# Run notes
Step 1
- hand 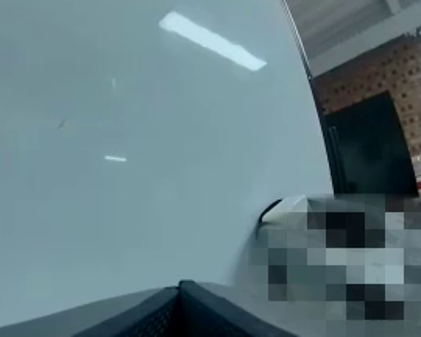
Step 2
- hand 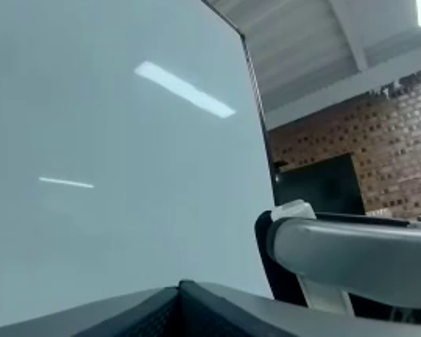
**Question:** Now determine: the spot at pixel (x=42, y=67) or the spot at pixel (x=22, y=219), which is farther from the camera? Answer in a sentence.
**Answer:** Of the spot at pixel (x=42, y=67) and the spot at pixel (x=22, y=219), the more remote from the camera is the spot at pixel (x=42, y=67).

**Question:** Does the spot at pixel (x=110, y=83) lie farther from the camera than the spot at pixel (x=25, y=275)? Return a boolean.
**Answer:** true

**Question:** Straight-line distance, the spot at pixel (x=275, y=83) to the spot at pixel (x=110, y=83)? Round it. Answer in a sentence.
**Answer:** Between the spot at pixel (x=275, y=83) and the spot at pixel (x=110, y=83), the distance is 237 centimeters.

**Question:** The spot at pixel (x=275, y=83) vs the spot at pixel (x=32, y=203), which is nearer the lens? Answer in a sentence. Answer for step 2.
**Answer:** Comparing the spot at pixel (x=275, y=83) and the spot at pixel (x=32, y=203), the smaller distance from the camera belongs to the spot at pixel (x=32, y=203).

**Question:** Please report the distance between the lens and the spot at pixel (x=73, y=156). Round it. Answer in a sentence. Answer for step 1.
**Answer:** From where the picture was taken, the spot at pixel (x=73, y=156) is about 12 centimeters away.

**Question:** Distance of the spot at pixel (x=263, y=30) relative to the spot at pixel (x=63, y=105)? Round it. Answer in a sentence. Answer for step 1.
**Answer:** The distance from the spot at pixel (x=63, y=105) to the spot at pixel (x=263, y=30) is 31 centimeters.

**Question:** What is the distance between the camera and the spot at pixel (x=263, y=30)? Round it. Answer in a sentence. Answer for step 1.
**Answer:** The range from the camera to the spot at pixel (x=263, y=30) is 32 centimeters.

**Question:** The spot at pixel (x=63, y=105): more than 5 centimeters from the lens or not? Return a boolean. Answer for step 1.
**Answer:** true

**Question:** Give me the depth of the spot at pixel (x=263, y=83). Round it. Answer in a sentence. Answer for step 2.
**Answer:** The distance from the camera to the spot at pixel (x=263, y=83) is 229 centimeters.

